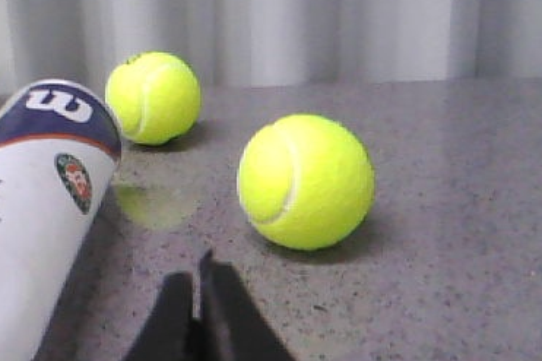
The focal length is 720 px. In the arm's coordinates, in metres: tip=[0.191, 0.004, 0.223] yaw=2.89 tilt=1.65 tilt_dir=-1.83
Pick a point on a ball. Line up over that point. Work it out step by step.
Ball: at (151, 95)
Going straight down, the gripper lands: below the picture
Error right in the picture ≈ -0.033 m
Error up in the picture ≈ 0.369 m
Picture right, in the arm's axes = (cos(yaw), sin(yaw)) = (cos(2.89), sin(2.89)) = (-0.969, 0.249)
Picture up, in the arm's axes = (-sin(yaw), cos(yaw)) = (-0.249, -0.969)
Move = error right × picture right + error up × picture up = -0.033 × (-0.969, 0.249) + 0.369 × (-0.249, -0.969) = (-0.060, -0.366) m
Target = tip + move = (0.191, 0.004) + (-0.060, -0.366) = (0.131, -0.362) m
Distance to move = √((-0.060)² + (-0.366)²) = 0.371 m
Lined up before moving (within 0.02 m)? 0.371 ≥ 0.02, so no
